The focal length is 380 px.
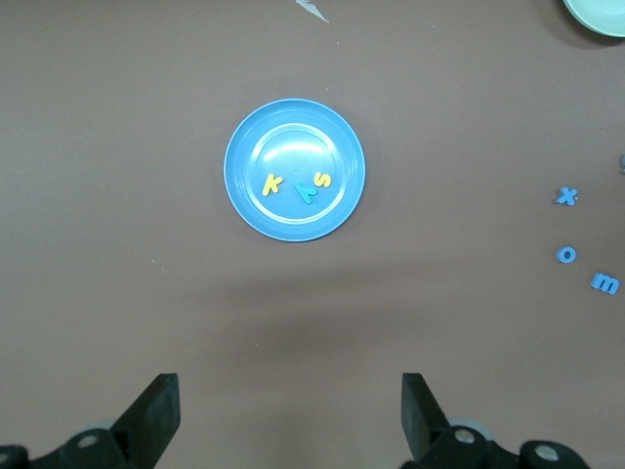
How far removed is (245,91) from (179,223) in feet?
0.704

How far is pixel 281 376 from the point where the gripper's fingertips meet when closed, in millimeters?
458

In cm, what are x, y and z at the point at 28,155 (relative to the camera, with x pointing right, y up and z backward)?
(-41.8, 12.1, -54.6)

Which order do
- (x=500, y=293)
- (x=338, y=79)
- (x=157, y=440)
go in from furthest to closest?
(x=500, y=293), (x=338, y=79), (x=157, y=440)

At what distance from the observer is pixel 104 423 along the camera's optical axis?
1.971 feet

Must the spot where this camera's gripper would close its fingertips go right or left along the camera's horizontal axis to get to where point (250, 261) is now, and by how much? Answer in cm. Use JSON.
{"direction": "left", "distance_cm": 8.7}

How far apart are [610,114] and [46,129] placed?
2.683 feet

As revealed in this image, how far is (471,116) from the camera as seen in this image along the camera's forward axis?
1.785 feet

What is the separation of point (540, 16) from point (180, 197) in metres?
0.575

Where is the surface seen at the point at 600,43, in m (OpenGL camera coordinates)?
(0.403, 0.276, -0.532)

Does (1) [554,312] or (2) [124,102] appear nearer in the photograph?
(2) [124,102]

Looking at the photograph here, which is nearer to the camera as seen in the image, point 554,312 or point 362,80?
point 362,80

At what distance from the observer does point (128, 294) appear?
57.4cm

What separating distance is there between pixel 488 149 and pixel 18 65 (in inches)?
26.86

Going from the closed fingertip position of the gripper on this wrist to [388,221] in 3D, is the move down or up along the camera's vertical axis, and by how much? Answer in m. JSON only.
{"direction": "up", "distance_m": 0.088}

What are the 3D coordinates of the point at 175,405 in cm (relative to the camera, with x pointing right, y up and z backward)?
(-5.5, -6.6, -14.8)

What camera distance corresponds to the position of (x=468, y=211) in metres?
0.562

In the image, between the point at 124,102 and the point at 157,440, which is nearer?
the point at 157,440

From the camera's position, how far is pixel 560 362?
1.949ft

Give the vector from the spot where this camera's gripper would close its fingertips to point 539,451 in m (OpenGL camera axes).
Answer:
(0.068, 0.008, 0.068)

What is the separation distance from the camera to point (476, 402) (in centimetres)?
60.1

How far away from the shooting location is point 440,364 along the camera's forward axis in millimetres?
593

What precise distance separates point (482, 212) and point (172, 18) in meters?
0.525

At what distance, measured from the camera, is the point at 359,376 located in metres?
0.594

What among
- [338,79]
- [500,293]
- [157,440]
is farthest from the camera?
[500,293]

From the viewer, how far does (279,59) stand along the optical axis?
53.2 cm

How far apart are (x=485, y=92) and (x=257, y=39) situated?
0.334 meters
